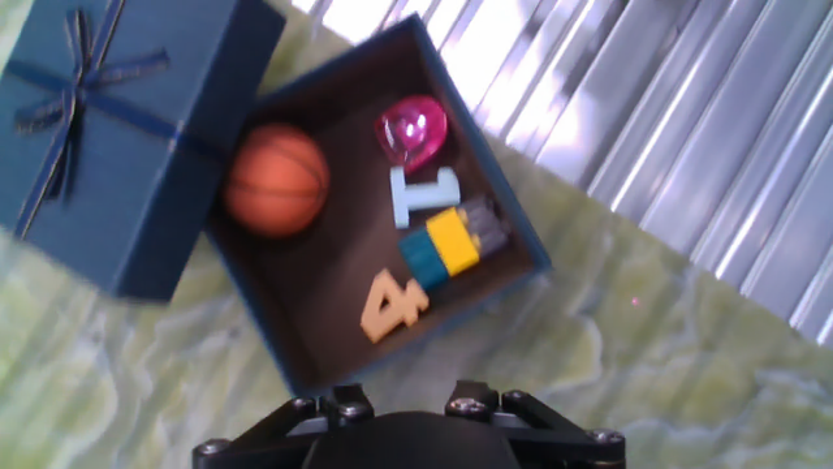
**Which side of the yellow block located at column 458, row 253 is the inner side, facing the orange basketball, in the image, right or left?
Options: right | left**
left

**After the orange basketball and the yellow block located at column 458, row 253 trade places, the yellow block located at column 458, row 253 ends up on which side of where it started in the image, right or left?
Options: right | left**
left

